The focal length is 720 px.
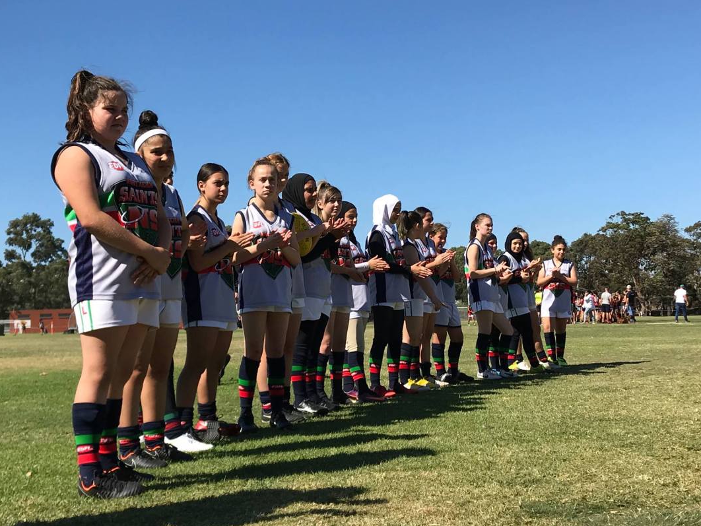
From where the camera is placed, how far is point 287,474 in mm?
4208

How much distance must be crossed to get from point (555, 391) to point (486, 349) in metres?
2.45

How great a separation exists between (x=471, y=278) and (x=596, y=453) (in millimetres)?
5659

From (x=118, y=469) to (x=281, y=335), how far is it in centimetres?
242

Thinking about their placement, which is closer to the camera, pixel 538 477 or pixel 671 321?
pixel 538 477

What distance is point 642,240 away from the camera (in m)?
75.4

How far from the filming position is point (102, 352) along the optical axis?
376 cm

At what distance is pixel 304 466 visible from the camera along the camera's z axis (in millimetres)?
4446

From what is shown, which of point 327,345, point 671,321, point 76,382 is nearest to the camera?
point 327,345

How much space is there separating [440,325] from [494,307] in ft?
2.96

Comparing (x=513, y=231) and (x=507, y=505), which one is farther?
(x=513, y=231)

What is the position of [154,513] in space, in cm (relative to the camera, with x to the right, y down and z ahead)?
(-93, 119, 338)

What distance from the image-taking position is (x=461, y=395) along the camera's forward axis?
8134 mm

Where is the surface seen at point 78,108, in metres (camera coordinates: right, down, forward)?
(-1.54, -0.88, 4.07)

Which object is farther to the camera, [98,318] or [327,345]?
[327,345]

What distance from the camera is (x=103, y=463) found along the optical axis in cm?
402

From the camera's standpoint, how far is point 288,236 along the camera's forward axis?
220 inches

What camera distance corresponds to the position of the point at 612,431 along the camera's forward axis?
208 inches

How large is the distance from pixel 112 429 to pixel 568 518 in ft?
8.25

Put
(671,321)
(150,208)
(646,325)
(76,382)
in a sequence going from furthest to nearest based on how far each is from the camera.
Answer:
1. (671,321)
2. (646,325)
3. (76,382)
4. (150,208)

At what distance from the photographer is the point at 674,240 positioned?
75241 millimetres

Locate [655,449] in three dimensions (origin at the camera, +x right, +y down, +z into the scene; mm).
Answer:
(1926, 1180, 4653)

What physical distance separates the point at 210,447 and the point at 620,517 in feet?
9.75
